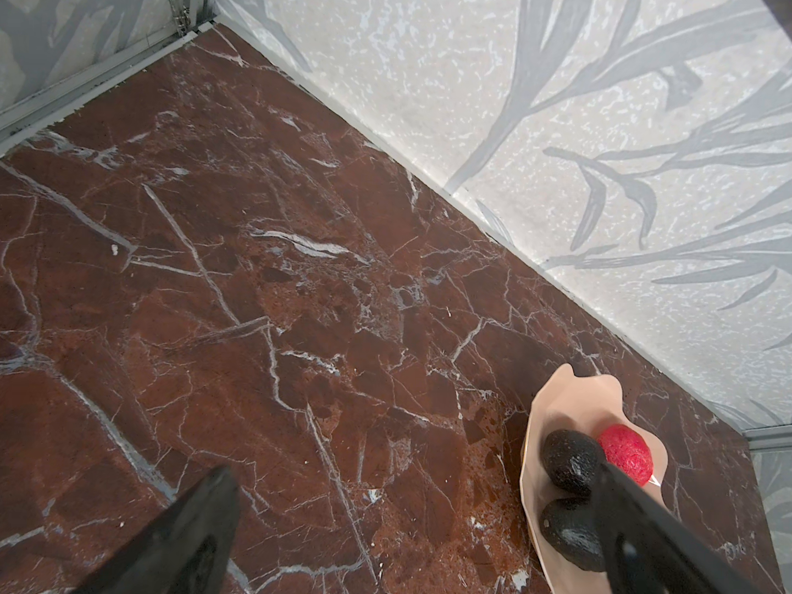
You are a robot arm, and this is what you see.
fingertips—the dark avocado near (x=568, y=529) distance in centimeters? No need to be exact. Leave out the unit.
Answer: 35
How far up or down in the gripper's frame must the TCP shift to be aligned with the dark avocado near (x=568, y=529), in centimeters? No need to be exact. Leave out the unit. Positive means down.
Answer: 28
